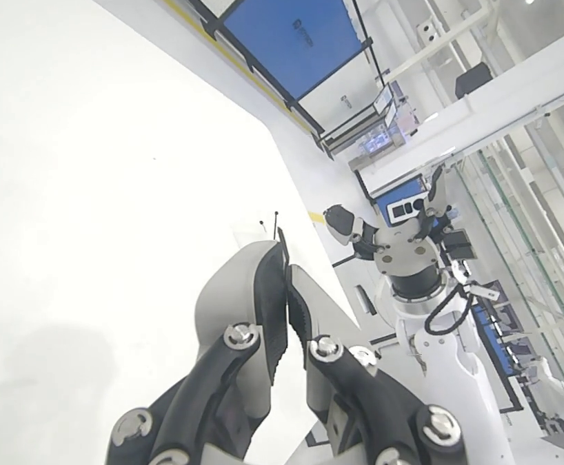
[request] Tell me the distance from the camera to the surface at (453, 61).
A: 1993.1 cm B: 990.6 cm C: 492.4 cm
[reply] C: 492.4 cm
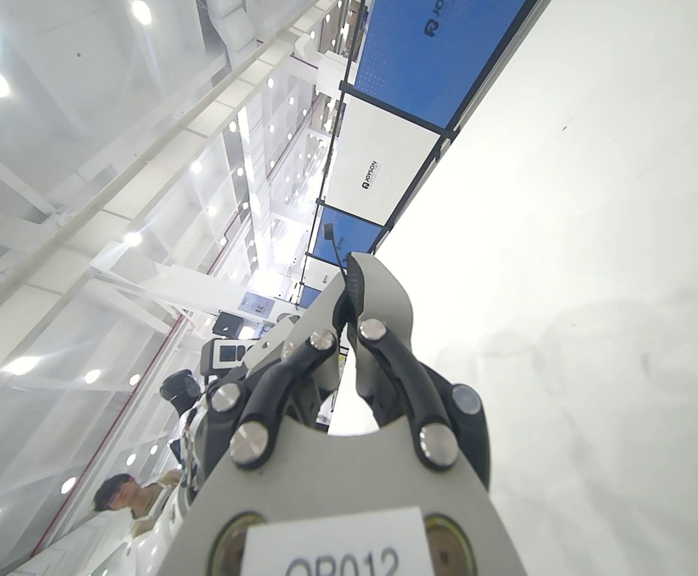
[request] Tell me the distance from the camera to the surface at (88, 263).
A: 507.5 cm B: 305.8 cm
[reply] A: 507.5 cm
